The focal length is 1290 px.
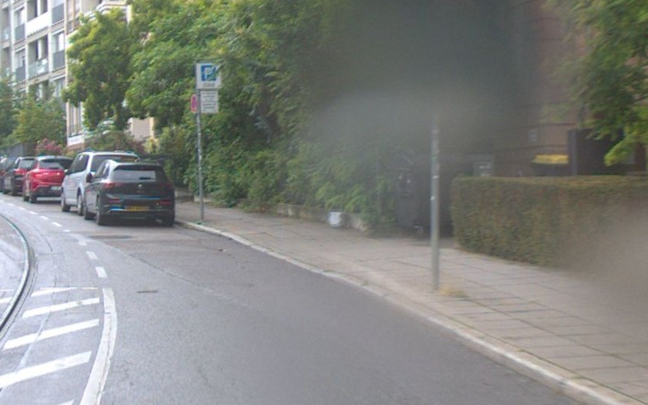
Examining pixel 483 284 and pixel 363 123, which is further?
pixel 363 123

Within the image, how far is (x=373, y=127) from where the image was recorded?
78.8 ft

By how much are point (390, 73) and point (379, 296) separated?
10106 millimetres

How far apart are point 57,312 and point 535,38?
1349cm

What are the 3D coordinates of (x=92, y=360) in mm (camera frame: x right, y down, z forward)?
(-1915, 1241, 10630)

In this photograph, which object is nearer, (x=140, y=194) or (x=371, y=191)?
(x=371, y=191)

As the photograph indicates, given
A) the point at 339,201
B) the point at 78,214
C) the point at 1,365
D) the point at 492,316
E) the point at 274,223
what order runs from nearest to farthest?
the point at 1,365 → the point at 492,316 → the point at 339,201 → the point at 274,223 → the point at 78,214

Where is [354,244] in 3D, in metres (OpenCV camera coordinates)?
(0.56, 0.74, 23.87)

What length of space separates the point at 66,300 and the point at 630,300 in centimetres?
646

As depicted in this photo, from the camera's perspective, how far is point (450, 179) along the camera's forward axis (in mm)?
22851

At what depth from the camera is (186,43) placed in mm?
38651

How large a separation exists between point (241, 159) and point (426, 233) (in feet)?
39.7

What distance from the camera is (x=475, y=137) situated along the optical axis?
2778 centimetres

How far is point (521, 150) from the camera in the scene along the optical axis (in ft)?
84.1

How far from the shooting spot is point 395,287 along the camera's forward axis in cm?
1530

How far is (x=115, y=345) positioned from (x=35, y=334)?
1.09 meters

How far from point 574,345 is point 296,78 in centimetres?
1428

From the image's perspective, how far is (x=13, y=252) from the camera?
76.5 feet

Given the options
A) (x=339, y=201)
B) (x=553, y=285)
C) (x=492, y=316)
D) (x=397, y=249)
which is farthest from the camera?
(x=339, y=201)

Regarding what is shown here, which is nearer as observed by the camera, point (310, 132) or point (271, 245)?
point (271, 245)

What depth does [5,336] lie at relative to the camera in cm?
1222

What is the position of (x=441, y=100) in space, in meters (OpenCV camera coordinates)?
(2.20, -1.82, 24.03)

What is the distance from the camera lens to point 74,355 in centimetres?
1093
